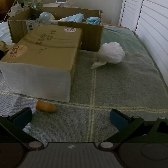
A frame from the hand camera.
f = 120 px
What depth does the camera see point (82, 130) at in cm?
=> roughly 13.9 cm
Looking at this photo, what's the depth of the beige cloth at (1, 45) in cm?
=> roughly 20.8 cm
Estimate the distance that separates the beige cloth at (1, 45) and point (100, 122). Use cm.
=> roughly 24.6 cm
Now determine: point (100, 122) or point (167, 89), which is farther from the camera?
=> point (167, 89)
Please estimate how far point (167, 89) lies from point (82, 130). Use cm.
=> roughly 20.0 cm
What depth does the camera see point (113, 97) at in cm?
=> roughly 17.8 cm
